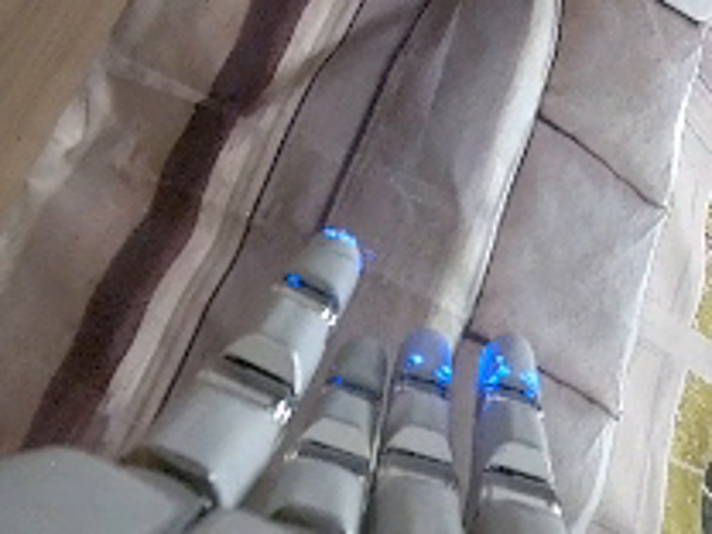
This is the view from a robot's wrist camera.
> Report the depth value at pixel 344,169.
58.7 centimetres
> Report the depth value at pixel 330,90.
61.4 centimetres
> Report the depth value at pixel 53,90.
56.8 centimetres
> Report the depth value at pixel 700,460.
60.2 centimetres
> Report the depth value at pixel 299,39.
63.4 centimetres
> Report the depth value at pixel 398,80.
62.3 centimetres
